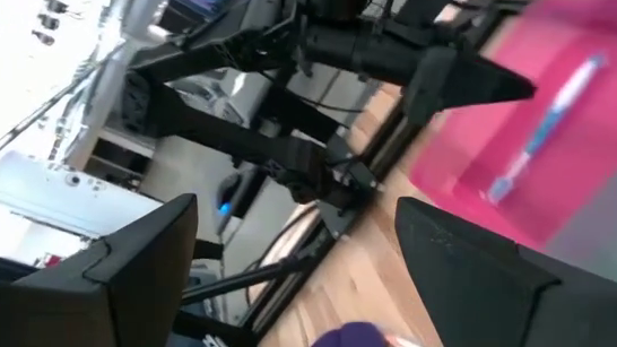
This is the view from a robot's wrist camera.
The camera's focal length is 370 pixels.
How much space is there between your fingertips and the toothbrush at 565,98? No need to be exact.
0.43 m

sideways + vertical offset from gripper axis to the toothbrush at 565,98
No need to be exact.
0.32 m right / 0.03 m down

